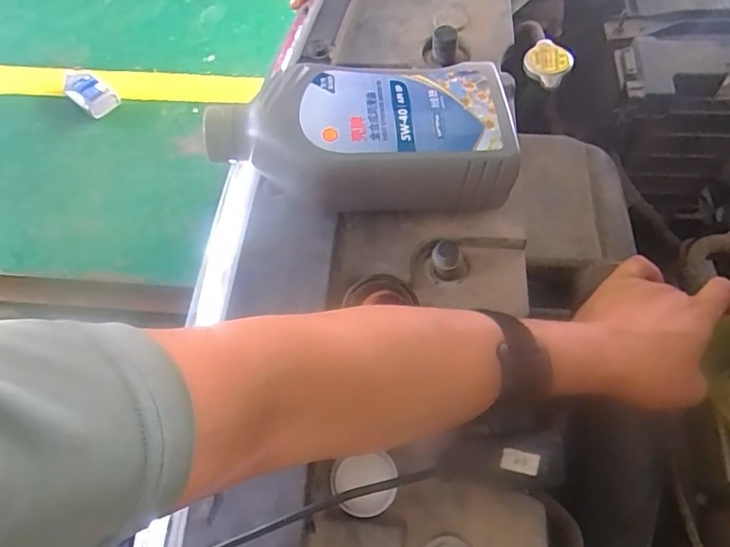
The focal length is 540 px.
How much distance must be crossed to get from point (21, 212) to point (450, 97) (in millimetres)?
1694

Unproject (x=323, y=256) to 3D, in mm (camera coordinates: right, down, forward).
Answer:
(-29, -12, 384)

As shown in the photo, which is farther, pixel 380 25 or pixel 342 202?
pixel 380 25

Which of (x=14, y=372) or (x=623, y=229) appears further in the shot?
(x=623, y=229)

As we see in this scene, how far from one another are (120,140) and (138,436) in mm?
1722

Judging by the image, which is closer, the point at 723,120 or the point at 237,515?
the point at 237,515

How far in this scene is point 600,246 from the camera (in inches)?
17.73

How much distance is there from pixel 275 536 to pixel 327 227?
8.09 inches

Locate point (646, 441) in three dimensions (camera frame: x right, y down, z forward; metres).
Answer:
(0.214, 0.128, 0.410)

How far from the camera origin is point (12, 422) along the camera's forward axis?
0.169 meters

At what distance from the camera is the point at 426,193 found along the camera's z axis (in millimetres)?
390

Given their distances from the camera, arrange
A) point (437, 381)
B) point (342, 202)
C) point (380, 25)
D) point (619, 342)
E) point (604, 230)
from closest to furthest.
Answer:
point (437, 381) < point (619, 342) < point (342, 202) < point (604, 230) < point (380, 25)

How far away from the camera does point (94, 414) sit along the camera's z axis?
18.4cm

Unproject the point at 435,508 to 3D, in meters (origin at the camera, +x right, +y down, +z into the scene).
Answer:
(0.043, 0.143, 0.327)

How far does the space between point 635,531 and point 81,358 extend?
419 millimetres

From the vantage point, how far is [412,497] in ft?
1.079

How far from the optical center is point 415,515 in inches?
12.80

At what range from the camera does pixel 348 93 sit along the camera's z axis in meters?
0.382

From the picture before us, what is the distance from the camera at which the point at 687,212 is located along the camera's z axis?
710mm

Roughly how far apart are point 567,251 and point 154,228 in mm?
1383

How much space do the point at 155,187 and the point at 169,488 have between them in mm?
1528

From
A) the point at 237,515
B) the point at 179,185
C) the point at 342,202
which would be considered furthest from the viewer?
the point at 179,185

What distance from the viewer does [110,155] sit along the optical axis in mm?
1675
